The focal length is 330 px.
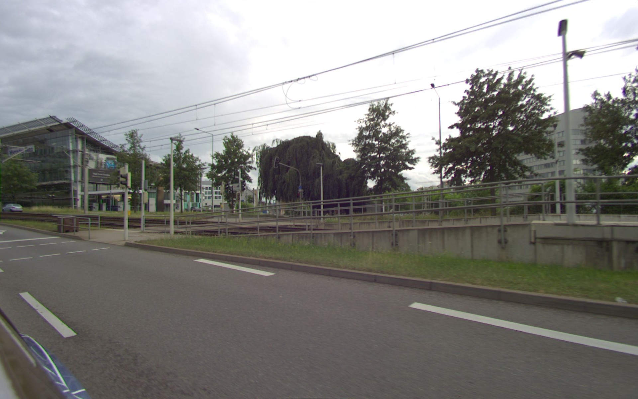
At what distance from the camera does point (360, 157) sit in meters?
34.4

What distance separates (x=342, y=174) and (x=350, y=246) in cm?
3014

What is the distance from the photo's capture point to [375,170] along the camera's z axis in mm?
34221

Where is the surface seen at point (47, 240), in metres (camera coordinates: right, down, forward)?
(-12.30, 1.91, 15.28)

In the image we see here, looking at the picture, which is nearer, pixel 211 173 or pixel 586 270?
pixel 586 270

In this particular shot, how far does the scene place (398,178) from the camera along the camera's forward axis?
3294 cm

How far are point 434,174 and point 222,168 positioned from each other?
87.6ft

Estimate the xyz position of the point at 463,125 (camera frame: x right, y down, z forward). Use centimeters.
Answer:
(1235, -589, 2743)

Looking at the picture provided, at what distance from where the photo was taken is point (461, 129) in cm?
3145

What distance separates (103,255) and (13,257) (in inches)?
119

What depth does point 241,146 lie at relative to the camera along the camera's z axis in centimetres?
4505

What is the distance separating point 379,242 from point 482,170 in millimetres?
20676

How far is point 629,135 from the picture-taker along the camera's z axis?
2274 centimetres

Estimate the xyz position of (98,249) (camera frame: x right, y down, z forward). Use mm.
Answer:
(-7393, 1712, 11350)

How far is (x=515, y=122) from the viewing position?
2538 centimetres

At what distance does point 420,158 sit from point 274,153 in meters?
18.7

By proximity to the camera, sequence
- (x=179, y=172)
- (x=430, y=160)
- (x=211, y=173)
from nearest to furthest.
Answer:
(x=430, y=160), (x=211, y=173), (x=179, y=172)

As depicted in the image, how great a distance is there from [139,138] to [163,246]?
50.2 m

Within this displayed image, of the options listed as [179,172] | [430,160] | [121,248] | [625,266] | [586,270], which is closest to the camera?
[586,270]

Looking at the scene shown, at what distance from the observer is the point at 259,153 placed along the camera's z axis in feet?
146

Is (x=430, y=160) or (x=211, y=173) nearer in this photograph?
(x=430, y=160)

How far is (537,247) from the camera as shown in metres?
6.67

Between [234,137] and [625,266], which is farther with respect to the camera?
[234,137]
